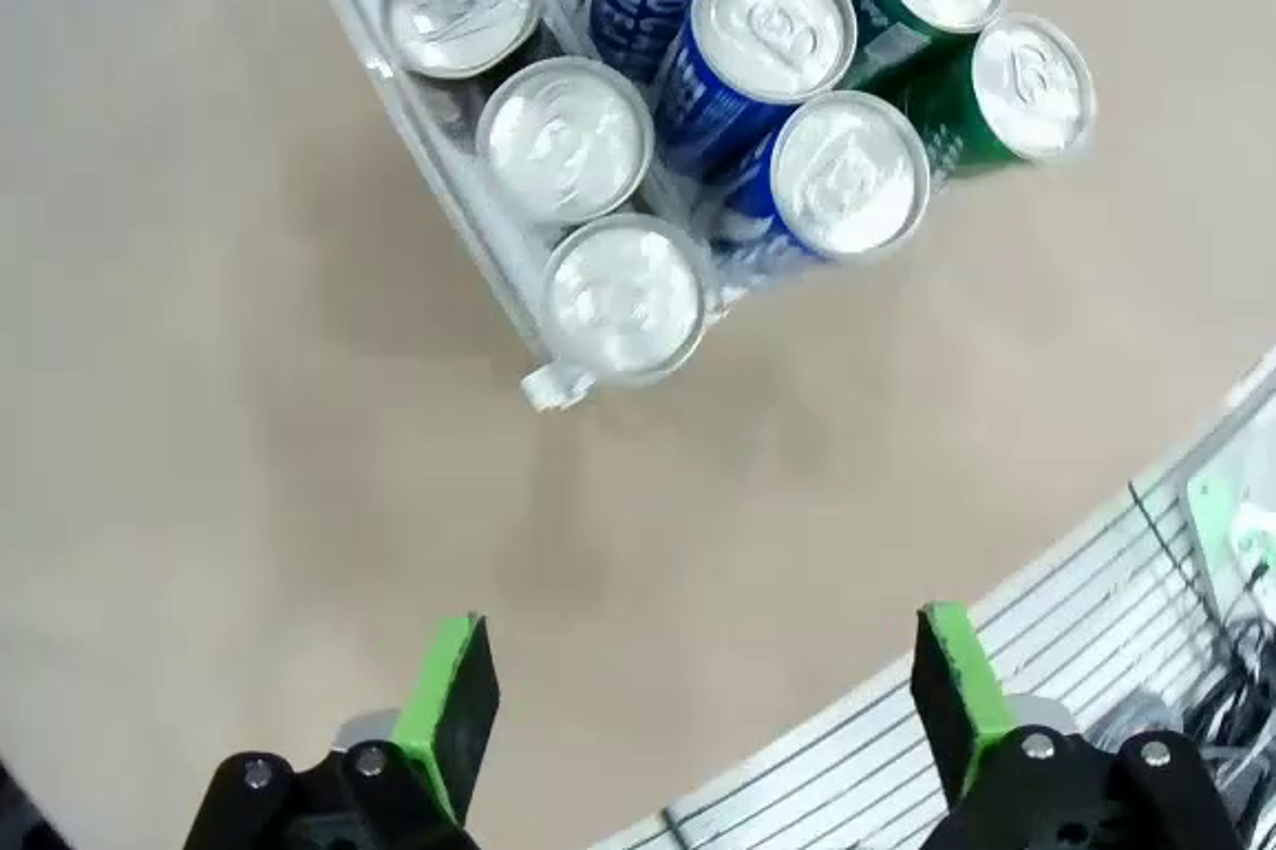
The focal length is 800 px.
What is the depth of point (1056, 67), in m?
0.246
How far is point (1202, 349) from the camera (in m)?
0.441
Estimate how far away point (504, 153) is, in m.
0.230
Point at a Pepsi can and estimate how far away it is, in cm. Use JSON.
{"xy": [831, 188], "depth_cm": 23.2}
